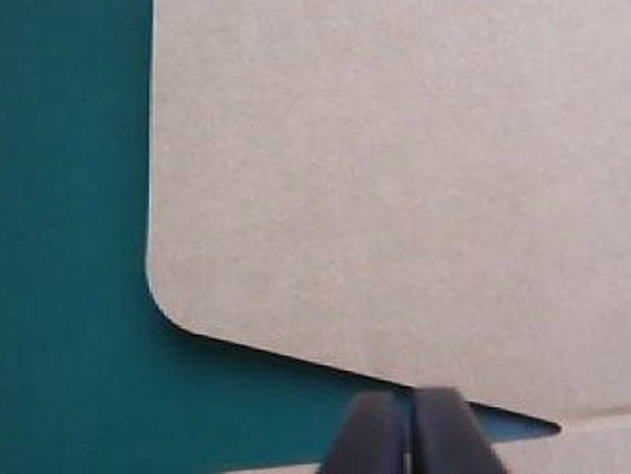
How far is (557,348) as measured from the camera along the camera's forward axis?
0.20 metres

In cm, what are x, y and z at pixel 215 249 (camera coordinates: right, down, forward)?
(-2.4, 0.3, 23.1)

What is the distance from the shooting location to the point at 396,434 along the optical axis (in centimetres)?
10.2

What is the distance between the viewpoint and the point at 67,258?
24.0 centimetres

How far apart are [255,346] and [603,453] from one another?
0.08 m

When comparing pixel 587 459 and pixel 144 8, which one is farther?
pixel 144 8

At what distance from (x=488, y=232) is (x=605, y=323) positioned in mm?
33

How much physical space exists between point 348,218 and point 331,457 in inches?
5.09

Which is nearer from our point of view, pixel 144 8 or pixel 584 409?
pixel 584 409

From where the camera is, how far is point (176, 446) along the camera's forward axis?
8.58 inches

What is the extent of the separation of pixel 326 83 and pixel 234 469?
0.315 feet

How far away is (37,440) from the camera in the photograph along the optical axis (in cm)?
22.7

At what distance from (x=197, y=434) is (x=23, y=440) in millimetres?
42

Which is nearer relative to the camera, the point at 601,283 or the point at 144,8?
the point at 601,283

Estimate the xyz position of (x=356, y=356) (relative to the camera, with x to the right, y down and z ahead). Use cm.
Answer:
(0.9, 2.7, 21.3)

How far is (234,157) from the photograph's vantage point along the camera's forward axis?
9.36 inches

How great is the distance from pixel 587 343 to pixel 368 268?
52 millimetres

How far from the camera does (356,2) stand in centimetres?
24.4

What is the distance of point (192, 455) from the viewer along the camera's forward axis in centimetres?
21.6

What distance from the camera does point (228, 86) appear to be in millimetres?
245

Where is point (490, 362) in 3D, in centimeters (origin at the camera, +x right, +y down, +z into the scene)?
(3.8, 2.8, 20.5)
